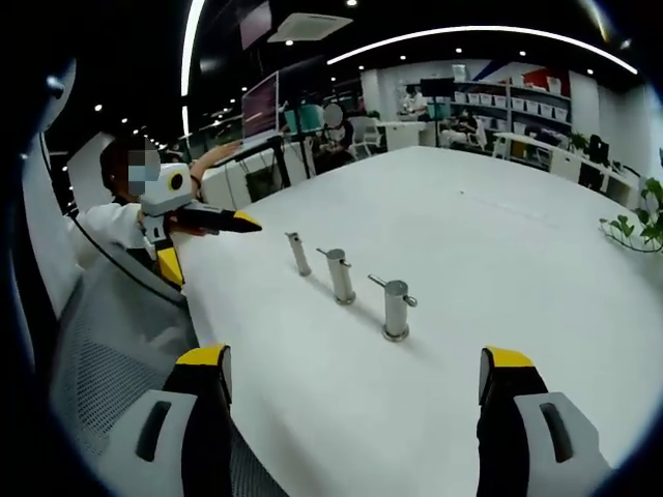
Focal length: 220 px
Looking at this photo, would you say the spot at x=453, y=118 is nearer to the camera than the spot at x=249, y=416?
nope
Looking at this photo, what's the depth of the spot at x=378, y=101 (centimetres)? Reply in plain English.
I'd say 464.9 cm.
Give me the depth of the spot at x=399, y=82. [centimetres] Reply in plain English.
Its depth is about 424.4 cm.
